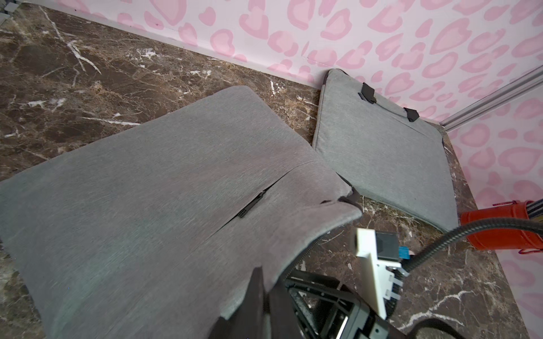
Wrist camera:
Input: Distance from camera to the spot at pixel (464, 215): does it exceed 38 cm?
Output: Yes.
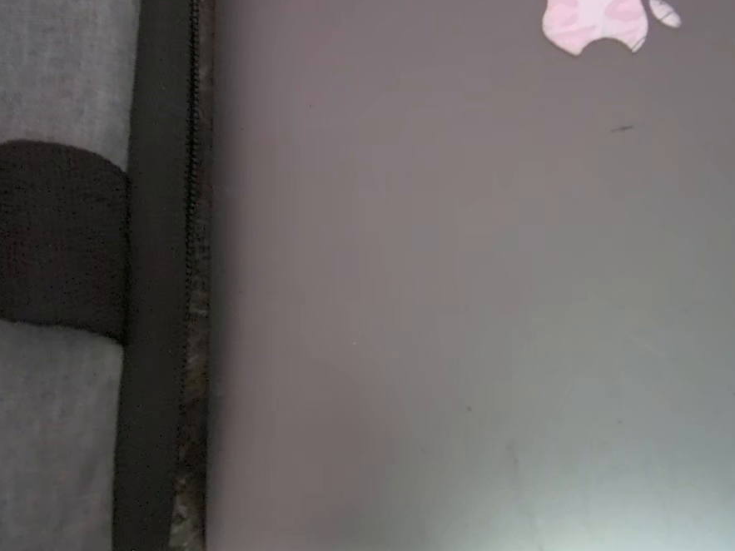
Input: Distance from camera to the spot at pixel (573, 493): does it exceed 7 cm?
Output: Yes.
